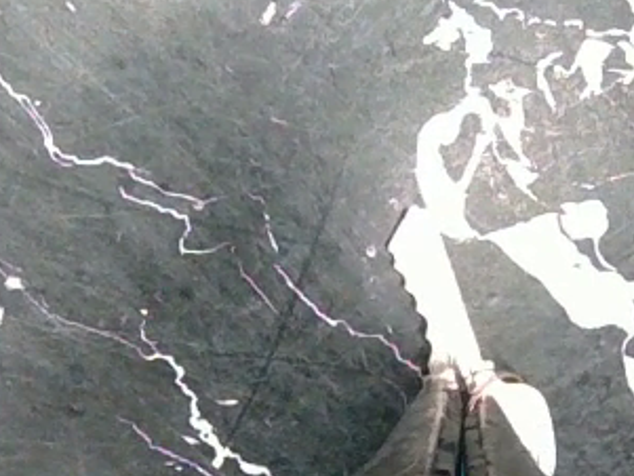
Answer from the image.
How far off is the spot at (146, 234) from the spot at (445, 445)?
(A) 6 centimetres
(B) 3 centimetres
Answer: A
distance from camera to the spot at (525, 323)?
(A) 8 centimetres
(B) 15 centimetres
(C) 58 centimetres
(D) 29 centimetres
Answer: B
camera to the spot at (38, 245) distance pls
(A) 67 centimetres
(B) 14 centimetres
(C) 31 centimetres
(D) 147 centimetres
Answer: B
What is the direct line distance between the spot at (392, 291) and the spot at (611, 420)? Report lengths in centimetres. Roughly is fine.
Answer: 5 centimetres
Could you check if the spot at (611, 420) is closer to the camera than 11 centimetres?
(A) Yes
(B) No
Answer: B
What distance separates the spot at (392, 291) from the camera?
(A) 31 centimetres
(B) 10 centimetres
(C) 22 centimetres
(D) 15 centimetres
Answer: D
